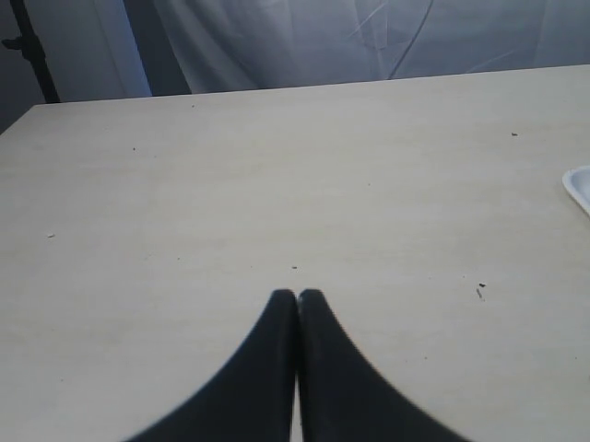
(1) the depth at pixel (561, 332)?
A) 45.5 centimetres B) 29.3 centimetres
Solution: B
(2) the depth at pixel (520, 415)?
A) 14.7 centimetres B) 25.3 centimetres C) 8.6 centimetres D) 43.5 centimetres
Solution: B
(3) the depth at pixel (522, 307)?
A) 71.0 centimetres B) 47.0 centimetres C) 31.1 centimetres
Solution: C
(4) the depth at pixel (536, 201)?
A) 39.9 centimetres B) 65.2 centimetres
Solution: A
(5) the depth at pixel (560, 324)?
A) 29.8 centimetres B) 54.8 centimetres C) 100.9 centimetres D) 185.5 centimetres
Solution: A
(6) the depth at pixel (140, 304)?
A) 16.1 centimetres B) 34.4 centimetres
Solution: B
